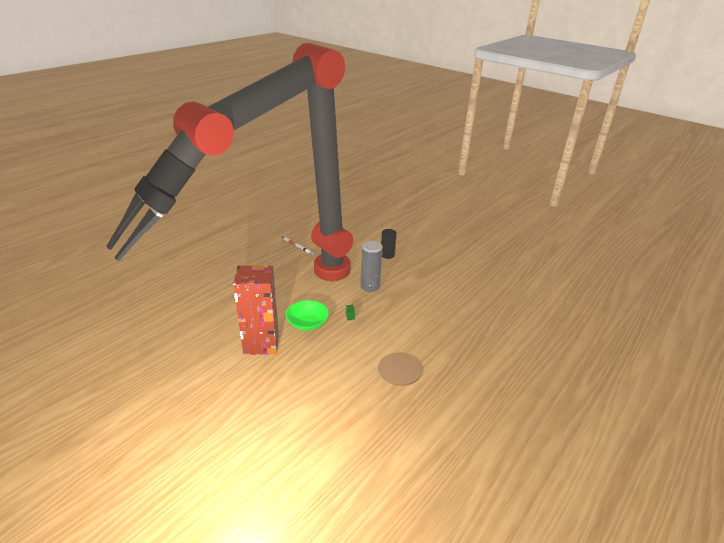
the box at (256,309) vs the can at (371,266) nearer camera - the box
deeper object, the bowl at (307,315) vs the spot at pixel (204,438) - the bowl at (307,315)
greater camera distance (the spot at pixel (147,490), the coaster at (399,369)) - the coaster at (399,369)
